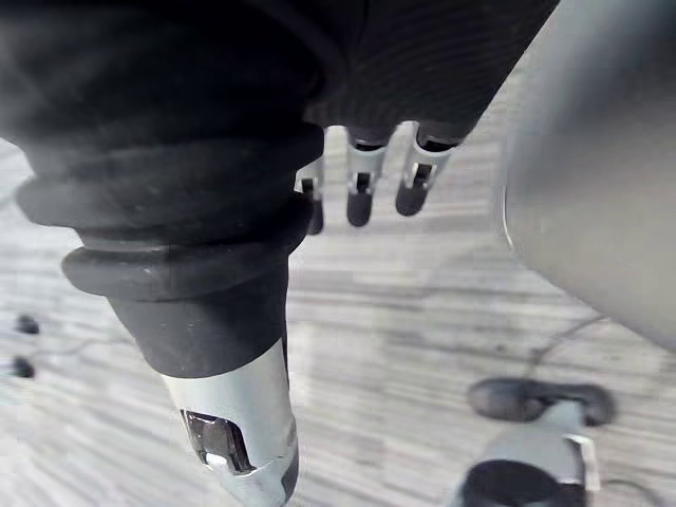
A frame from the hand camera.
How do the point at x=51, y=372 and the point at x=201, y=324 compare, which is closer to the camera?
point at x=201, y=324
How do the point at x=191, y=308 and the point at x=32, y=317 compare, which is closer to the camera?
point at x=191, y=308
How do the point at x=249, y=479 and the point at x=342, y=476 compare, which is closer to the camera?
point at x=249, y=479
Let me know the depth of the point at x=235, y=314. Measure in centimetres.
6.2
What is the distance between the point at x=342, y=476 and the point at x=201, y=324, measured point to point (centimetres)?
75.4
